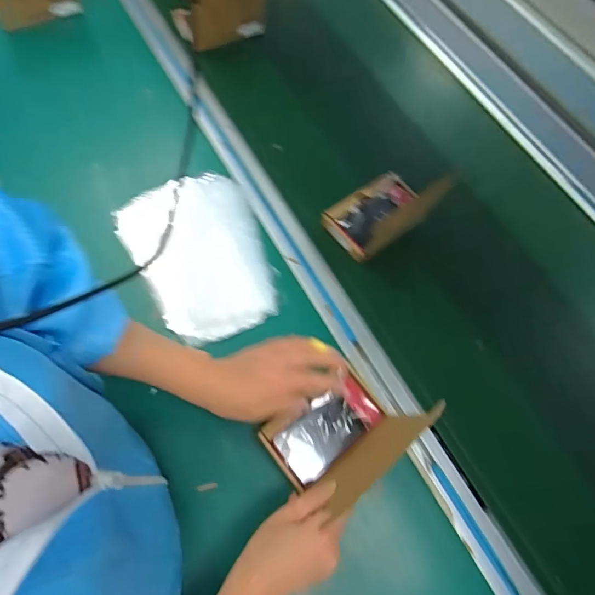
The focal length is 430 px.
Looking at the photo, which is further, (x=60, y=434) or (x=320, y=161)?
(x=320, y=161)

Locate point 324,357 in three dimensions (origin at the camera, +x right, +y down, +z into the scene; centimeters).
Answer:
(2.7, 6.2, 44.2)

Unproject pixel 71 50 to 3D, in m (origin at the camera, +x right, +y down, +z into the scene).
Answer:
(-0.389, -0.426, 0.740)

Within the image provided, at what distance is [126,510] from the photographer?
26.7 centimetres

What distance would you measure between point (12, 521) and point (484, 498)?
0.482 m

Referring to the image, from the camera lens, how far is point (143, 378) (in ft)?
1.318

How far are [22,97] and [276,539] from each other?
2.564 feet

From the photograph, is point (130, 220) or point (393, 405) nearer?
point (393, 405)

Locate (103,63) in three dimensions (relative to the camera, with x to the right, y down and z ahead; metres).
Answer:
(-0.335, -0.405, 0.745)

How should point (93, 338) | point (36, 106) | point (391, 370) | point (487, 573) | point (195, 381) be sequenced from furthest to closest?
point (36, 106) > point (391, 370) > point (487, 573) > point (195, 381) > point (93, 338)

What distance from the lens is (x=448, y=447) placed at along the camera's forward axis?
0.520 meters

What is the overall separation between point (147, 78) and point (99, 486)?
0.687 m

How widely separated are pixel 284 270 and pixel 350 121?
56.0 centimetres

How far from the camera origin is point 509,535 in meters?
0.489

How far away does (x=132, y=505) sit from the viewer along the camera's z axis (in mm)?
281

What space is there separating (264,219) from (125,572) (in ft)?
1.461

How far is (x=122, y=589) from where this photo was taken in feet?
0.816

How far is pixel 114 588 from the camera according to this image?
23.9 centimetres

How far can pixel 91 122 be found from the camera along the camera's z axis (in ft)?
2.381

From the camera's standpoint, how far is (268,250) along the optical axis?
1.926 feet

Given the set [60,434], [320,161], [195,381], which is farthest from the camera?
[320,161]

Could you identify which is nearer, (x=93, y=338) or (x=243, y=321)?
(x=93, y=338)

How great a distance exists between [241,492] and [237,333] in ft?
0.596
